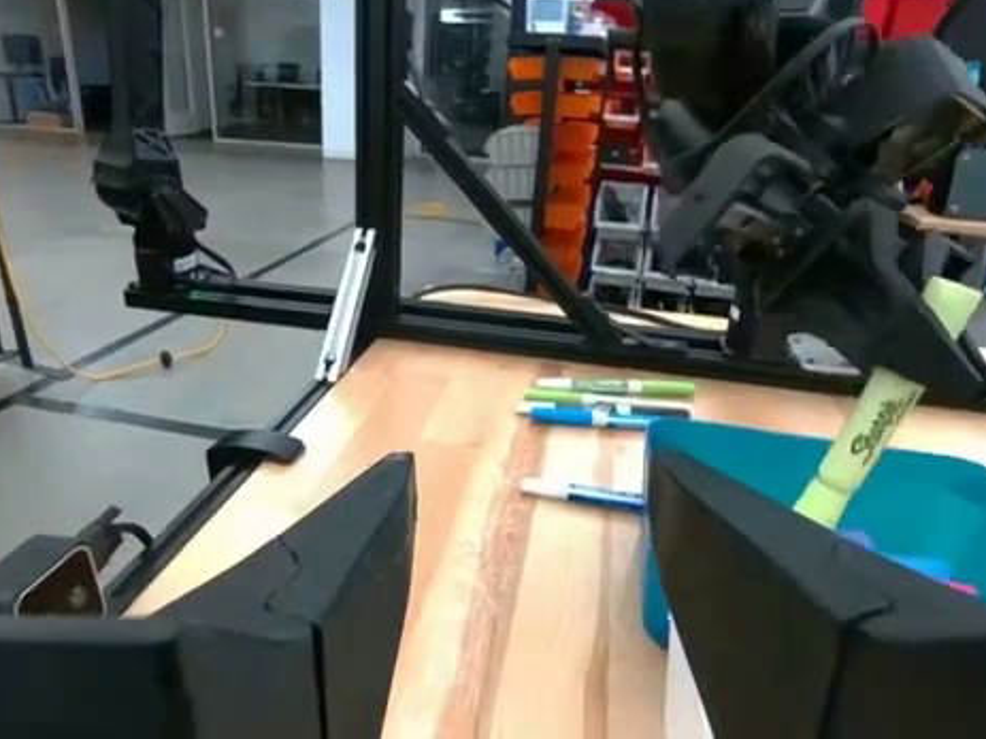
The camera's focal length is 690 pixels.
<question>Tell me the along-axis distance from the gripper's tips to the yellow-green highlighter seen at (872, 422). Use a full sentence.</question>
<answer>Counting only the direction the gripper points, the yellow-green highlighter seen at (872, 422) is ahead of the jaw tips by 149 mm.</answer>
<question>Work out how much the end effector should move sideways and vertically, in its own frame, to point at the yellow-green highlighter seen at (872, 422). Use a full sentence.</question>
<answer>Aligning the claw with the yellow-green highlighter seen at (872, 422) in the gripper frame takes 151 mm to the right and 63 mm down.</answer>
